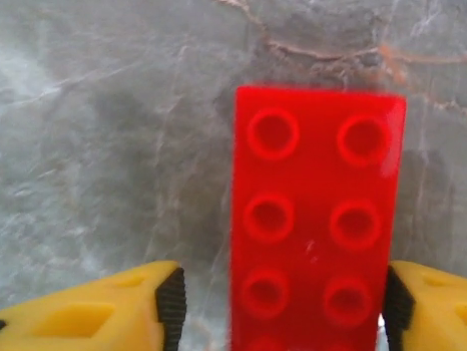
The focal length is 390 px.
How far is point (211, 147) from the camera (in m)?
0.10
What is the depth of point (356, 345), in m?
0.08
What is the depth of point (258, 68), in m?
0.09
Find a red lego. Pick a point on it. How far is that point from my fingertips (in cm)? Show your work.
Where the fingertips would meet: pixel (283, 278), depth ≈ 9.3 cm
Red lego: pixel (316, 163), depth ≈ 7.3 cm
Forward = object depth − fingertip depth = 7.3 − 9.3 = -2.0 cm
Right of the fingertips ≈ 0.6 cm
Down from the fingertips ≈ -2.9 cm
Distance = √(forward² + right² + down²) = √((-2.0)² + 0.6² + (-2.9)²) = 3.6 cm
